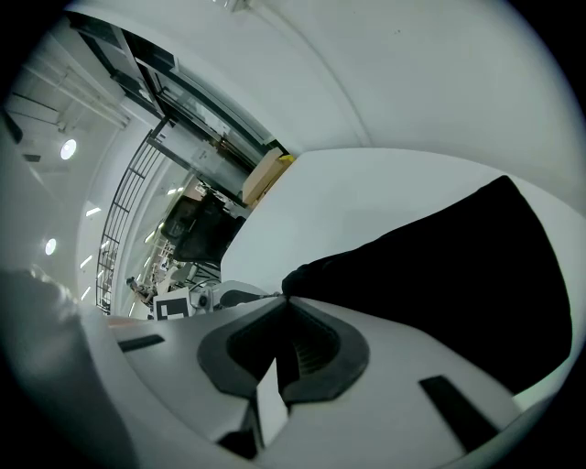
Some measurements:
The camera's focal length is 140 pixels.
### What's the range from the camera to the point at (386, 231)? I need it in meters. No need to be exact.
0.19 meters

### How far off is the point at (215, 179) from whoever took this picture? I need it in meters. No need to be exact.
2.62 meters

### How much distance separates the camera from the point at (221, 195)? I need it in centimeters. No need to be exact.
287 centimeters

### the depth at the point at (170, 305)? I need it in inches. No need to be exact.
7 inches

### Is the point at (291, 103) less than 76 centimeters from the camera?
Yep

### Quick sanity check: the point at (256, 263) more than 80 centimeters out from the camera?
Nope

